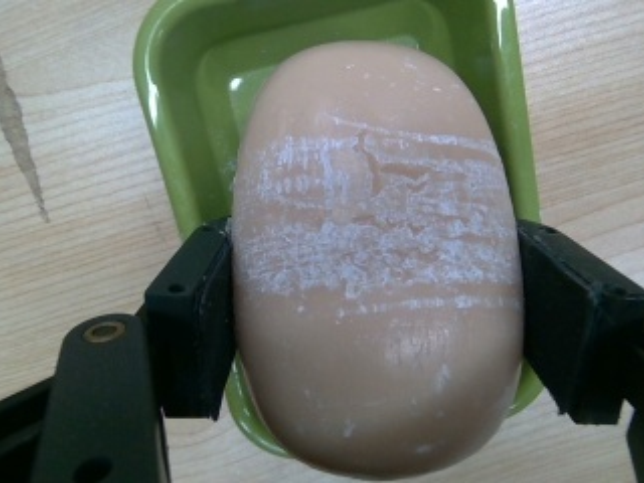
Question: Is the point at <596, 242> at less than 32 cm from the camera?
Answer: Yes

Question: Locate a green soap dish and estimate the distance from the camera (cm).
Answer: <176, 121>, 11.1 cm

Question: distance between the point at <172, 244> and the point at <536, 318>?
Answer: 11.5 cm

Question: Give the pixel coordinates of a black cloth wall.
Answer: There isn't a black cloth wall in this view.

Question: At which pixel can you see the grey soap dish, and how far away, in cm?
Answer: I don't see a grey soap dish.

